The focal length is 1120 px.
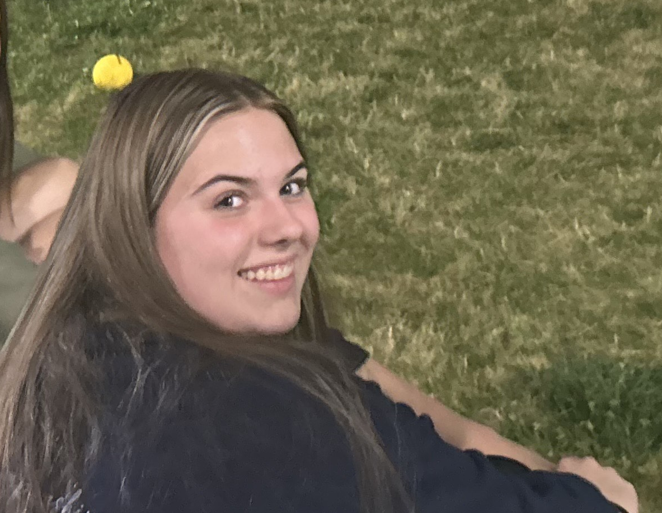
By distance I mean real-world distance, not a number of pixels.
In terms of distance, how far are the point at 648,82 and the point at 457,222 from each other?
1.77m

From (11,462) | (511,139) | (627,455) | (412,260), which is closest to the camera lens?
(11,462)

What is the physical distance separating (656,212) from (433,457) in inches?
125

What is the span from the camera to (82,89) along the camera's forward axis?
617 centimetres

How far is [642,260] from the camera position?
4317 mm

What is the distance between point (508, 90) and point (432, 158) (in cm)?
87

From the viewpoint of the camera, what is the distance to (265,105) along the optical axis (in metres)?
1.84

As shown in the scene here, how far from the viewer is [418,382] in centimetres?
373

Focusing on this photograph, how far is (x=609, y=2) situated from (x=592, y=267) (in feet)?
10.2

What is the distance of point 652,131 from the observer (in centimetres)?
533

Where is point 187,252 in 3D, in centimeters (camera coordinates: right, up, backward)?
(-22, 1, -172)

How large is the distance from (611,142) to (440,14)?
199cm

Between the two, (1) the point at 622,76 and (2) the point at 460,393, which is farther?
(1) the point at 622,76

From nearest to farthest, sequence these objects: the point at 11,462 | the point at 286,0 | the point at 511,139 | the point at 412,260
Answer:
1. the point at 11,462
2. the point at 412,260
3. the point at 511,139
4. the point at 286,0

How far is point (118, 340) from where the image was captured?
1.56m

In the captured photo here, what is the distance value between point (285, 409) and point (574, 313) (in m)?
2.70

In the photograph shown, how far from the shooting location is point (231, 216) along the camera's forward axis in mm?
1756

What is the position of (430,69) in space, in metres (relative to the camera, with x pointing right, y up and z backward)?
(0.54, 1.03, -6.18)

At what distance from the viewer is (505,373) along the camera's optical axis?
12.3ft

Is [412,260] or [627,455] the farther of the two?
[412,260]

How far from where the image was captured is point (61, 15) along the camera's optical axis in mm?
7153

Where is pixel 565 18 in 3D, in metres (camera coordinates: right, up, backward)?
(1.37, 1.40, -6.70)

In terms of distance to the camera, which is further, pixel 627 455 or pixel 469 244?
pixel 469 244
